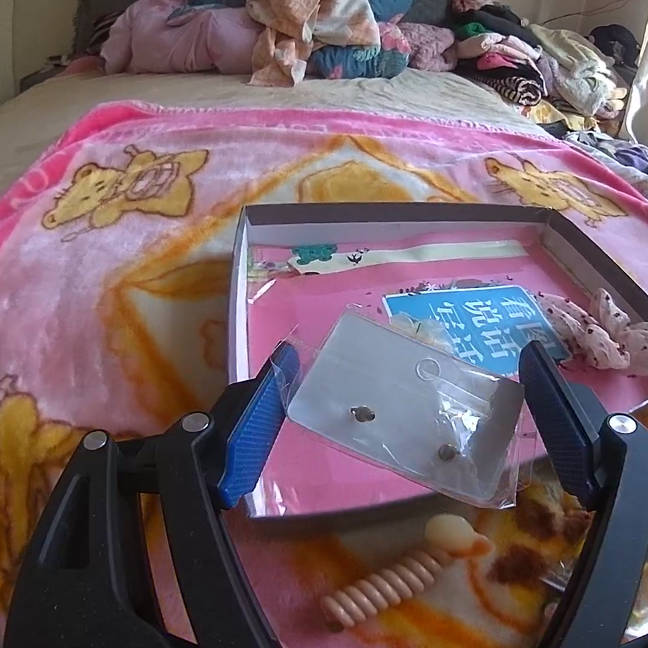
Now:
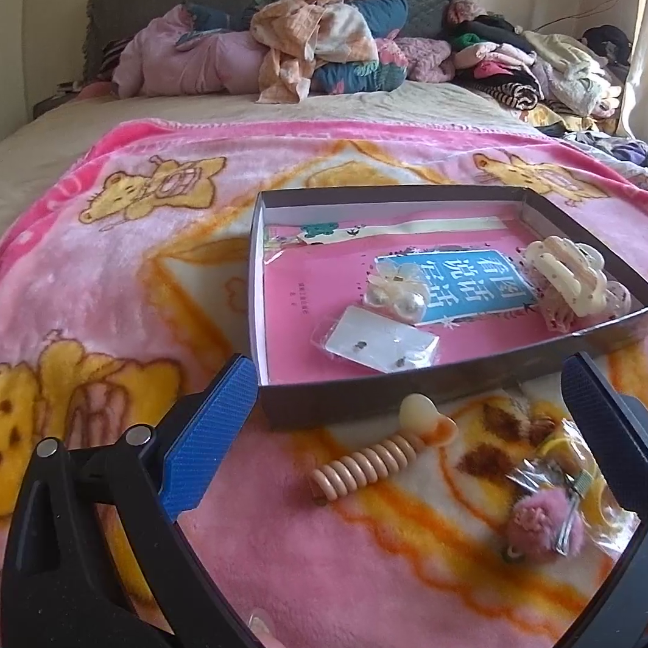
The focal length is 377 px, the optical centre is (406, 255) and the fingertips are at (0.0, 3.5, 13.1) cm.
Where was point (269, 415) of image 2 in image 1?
[262, 529]
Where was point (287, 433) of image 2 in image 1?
[288, 543]
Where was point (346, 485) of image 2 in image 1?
[364, 611]
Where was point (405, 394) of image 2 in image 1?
[430, 510]
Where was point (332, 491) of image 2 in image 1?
[348, 619]
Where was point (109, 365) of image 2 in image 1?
[68, 440]
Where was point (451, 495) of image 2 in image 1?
[480, 606]
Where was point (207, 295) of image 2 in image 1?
[177, 343]
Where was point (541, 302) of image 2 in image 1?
[572, 356]
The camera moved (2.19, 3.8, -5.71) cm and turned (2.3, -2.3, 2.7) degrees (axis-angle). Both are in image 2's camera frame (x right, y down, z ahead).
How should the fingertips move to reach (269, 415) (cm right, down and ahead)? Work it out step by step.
In image 1: (262, 529)
Lens distortion: too large to triangulate
Depth ≈ 16.7 cm
Right of the camera ≈ -6.8 cm
Down from the camera ≈ 8.0 cm
Offset = (right, down, depth) - fingertips = (-6.8, 8.0, 16.7) - (0.0, 3.5, 13.1) = (-6.8, 4.5, 3.6) cm
Would the fingertips close on that exact spot? no
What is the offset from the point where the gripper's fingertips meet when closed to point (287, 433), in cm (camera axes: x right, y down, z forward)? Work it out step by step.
In image 1: (288, 543)
Lens distortion: too large to triangulate
Depth ≈ 17.6 cm
Right of the camera ≈ -6.3 cm
Down from the camera ≈ 9.5 cm
Offset = (right, down, depth) - fingertips = (-6.3, 9.5, 17.6) - (0.0, 3.5, 13.1) = (-6.3, 6.0, 4.5) cm
Would the fingertips close on that exact spot? no
